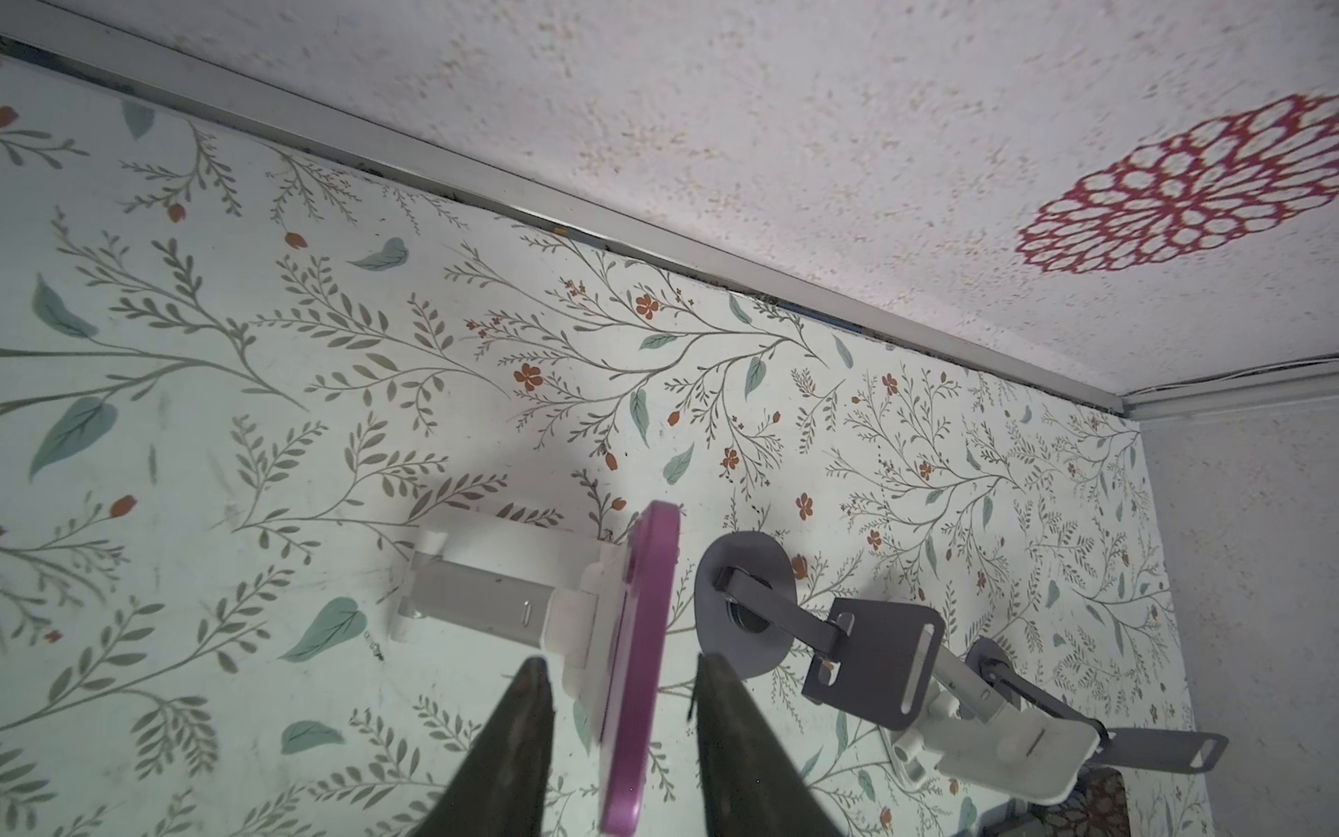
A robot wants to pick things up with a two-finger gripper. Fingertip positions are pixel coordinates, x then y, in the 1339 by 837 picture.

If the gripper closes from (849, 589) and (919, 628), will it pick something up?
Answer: Yes

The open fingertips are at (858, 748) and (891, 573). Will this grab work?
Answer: Yes

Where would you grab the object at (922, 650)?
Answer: [[850, 746], [893, 573]]

